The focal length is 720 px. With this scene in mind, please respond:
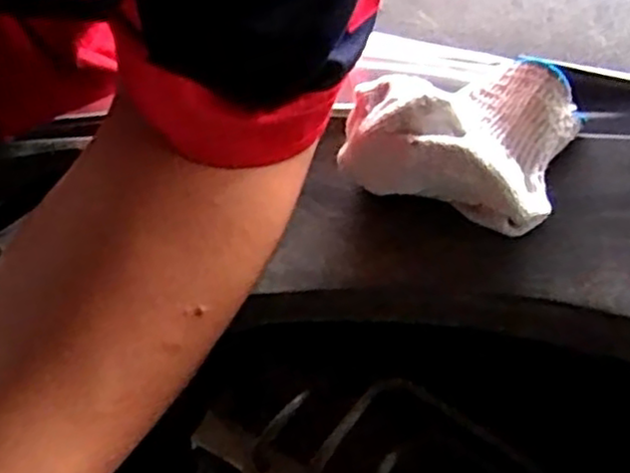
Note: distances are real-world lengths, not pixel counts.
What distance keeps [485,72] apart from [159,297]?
0.21m

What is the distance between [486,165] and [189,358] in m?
0.14

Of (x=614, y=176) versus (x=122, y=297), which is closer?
(x=122, y=297)

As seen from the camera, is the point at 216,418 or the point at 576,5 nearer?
the point at 216,418

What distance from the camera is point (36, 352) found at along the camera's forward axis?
27.0cm

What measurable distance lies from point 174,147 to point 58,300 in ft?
0.23

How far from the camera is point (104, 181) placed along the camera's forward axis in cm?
29.1

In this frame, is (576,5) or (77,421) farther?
(576,5)

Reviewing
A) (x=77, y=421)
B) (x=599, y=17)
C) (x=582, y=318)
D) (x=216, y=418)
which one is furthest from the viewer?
(x=599, y=17)

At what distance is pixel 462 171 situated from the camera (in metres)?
0.30

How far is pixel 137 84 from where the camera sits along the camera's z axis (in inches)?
11.23

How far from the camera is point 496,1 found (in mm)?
1676

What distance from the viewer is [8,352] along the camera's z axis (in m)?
0.27

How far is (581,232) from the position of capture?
312 millimetres

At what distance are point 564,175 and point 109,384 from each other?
21.1 cm

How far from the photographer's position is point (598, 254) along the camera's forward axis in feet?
1.01

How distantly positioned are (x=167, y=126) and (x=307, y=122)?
0.05 meters

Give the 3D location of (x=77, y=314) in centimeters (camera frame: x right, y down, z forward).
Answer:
(-8.4, 2.7, 27.2)

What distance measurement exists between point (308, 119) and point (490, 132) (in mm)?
94

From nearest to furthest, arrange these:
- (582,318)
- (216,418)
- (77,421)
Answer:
(77,421) < (582,318) < (216,418)

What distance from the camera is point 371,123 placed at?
323 mm

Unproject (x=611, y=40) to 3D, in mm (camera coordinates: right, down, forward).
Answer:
(691, -458, 1595)

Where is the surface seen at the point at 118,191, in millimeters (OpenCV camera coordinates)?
(-74, -17, 284)
